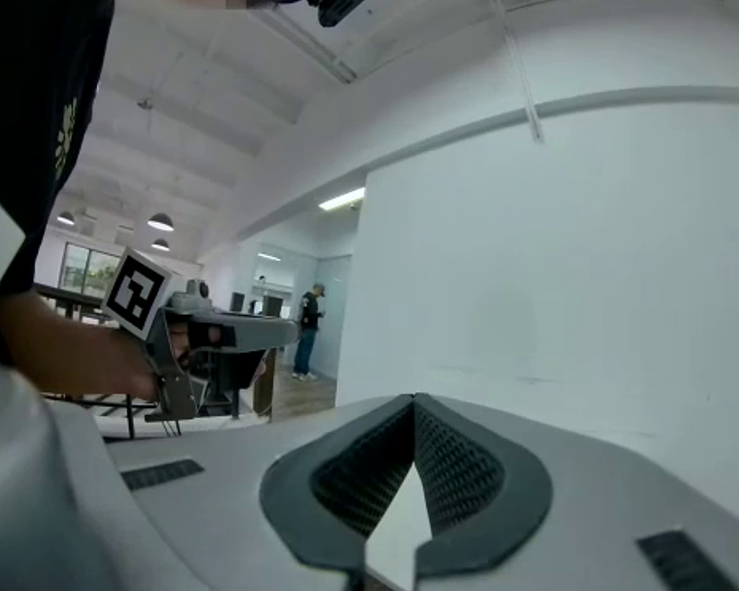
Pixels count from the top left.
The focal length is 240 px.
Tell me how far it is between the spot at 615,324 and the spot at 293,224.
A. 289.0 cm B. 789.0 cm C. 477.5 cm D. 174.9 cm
C
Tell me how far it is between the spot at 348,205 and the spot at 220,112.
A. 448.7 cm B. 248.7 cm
B
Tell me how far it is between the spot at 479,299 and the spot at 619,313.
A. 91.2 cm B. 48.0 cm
B
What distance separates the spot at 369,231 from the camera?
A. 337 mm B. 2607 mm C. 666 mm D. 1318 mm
D
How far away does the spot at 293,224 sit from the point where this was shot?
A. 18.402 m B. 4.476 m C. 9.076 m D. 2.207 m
B
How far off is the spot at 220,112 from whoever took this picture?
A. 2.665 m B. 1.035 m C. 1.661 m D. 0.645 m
A
